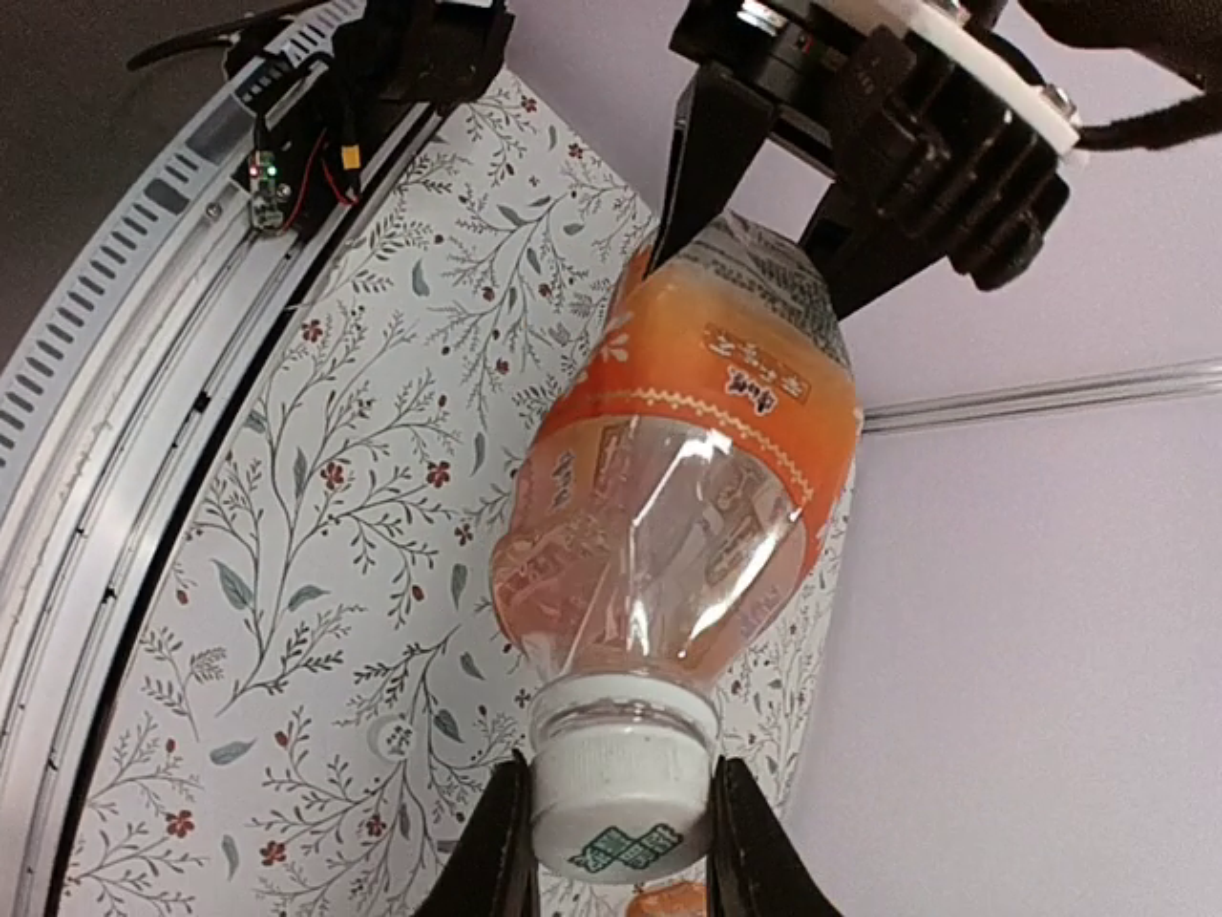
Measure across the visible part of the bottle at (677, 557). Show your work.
Physical size ≈ 5.8 cm
Opposite edges: (516, 496), (787, 599)
Size in the image = √((787 − 516)² + (599 − 496)²) = 290 px
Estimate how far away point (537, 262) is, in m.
0.514
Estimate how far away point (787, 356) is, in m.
0.129
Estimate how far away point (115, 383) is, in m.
0.286
